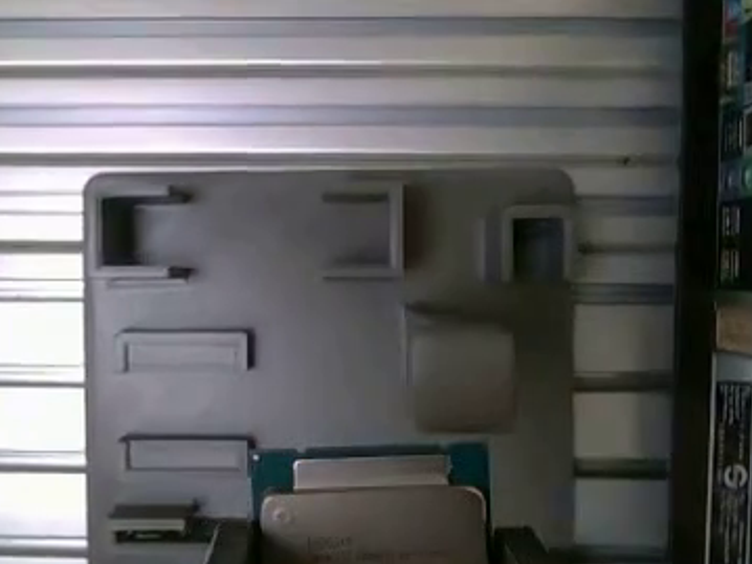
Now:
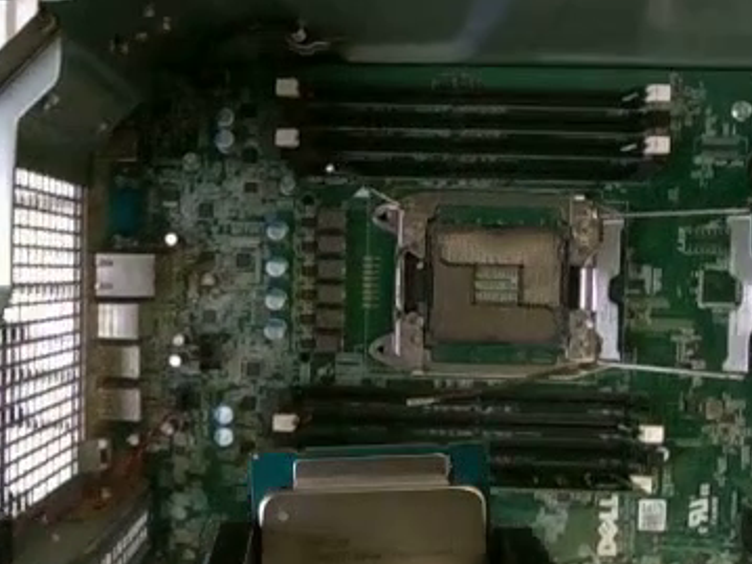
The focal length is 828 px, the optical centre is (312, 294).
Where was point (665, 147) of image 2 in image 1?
out of view
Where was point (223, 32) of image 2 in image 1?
out of view
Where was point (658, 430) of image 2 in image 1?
out of view
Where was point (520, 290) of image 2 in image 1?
out of view
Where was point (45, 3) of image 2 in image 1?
out of view
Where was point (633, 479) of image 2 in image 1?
out of view
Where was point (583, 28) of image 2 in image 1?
out of view
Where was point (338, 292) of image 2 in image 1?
out of view
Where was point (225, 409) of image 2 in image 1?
out of view
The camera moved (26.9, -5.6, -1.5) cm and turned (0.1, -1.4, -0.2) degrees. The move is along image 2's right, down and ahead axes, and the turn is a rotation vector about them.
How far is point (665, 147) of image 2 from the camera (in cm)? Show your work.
Same point in image 1: out of view, so can't triangulate
Estimated depth ≈ 32.3 cm
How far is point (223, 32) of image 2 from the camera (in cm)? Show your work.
Same point in image 1: out of view, so can't triangulate
Estimated depth ≈ 30.6 cm
